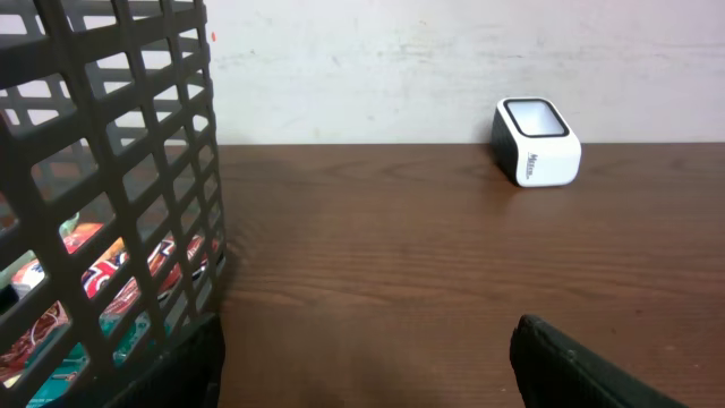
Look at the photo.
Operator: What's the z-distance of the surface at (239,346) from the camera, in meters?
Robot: I'd say 0.285 meters.
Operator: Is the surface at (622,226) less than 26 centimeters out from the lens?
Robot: no
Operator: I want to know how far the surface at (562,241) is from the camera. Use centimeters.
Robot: Close to 39.1 centimeters.
